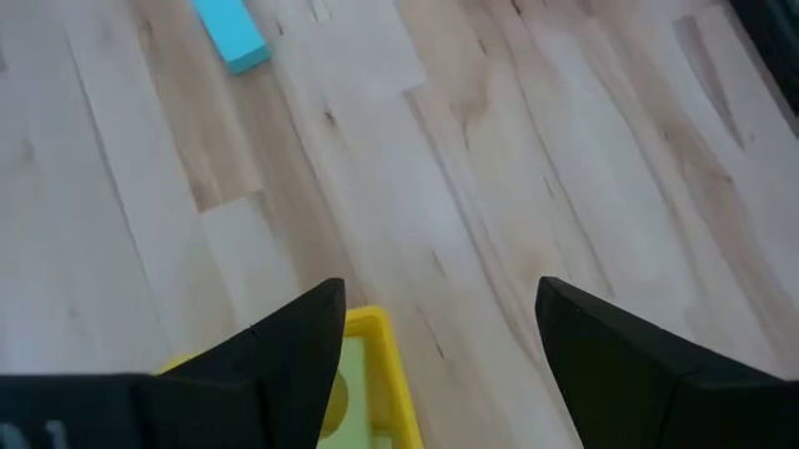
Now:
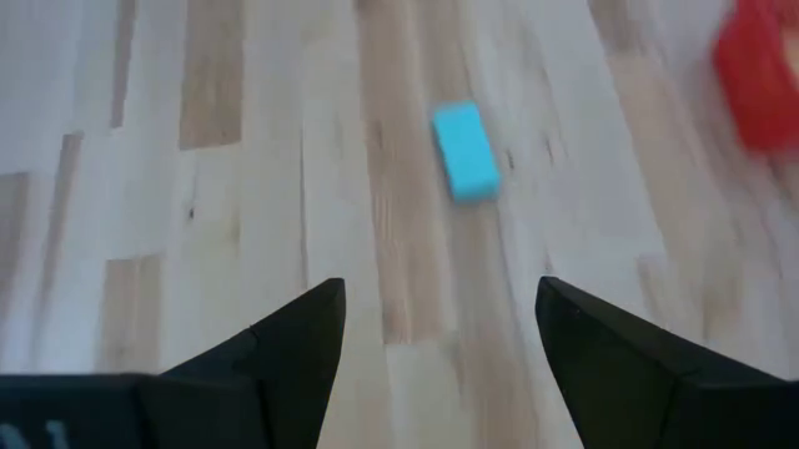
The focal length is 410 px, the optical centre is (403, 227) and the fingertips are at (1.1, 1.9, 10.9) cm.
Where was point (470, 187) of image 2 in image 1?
[239, 57]
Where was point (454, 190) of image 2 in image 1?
[229, 64]
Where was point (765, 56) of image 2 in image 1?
out of view
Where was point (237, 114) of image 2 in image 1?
out of view
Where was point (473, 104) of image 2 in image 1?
out of view
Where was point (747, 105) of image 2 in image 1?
out of view
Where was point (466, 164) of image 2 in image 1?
[231, 36]
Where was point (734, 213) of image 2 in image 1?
[479, 36]
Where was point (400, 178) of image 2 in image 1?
[179, 65]
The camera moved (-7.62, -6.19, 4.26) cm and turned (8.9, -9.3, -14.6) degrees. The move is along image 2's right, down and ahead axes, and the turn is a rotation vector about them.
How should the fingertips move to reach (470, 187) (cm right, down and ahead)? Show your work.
In image 1: (239, 57)
Lens distortion: small
With the camera's turn undone = (239, 57) rotated by (-8.9, 9.3, 14.6) degrees = (353, 108)
Shift in x = 353 - 470 = -117 px
Pixels from centre = 353 - 403 = -50 px
Depth = (focal length · move right - pixels from centre · move ahead) / shift = (410 · (-7.62) - (-50) · 4.26) / (-117) = (-3124.2 - (-213)) / (-117) = -2911.2 / (-117) = 24.9 cm
Right of the camera = (x - centre x) · depth / focal length = (470 - 403) · 24.9 / 410 = 4.1 cm
Down from the camera = (y - centre y) · depth / focal length = (187 - 227) · 24.9 / 410 = -2.4 cm
From the fingertips = (right, down, depth) - fingertips = (4.1, -2.4, 24.9) - (1.1, 1.9, 10.9) = (3.0, -4.3, 14.0) cm
Between the fingers? no
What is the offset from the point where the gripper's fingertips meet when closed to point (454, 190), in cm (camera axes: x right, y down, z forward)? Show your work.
In image 1: (229, 64)
Lens distortion: small
With the camera's turn undone = (229, 64) rotated by (-8.9, 9.3, 14.6) degrees = (343, 113)
Shift in x = 343 - 454 = -111 px
Pixels from centre = 343 - 403 = -60 px
Depth = (focal length · move right - pixels from centre · move ahead) / shift = (410 · (-7.62) - (-60) · 4.26) / (-111) = (-3124.2 - (-255.6)) / (-111) = -2868.6 / (-111) = 25.8 cm
Right of the camera = (x - centre x) · depth / focal length = (454 - 403) · 25.8 / 410 = 3.2 cm
Down from the camera = (y - centre y) · depth / focal length = (190 - 227) · 25.8 / 410 = -2.3 cm
From the fingertips = (right, down, depth) - fingertips = (3.2, -2.3, 25.8) - (1.1, 1.9, 10.9) = (2.1, -4.2, 14.9) cm
Between the fingers? no
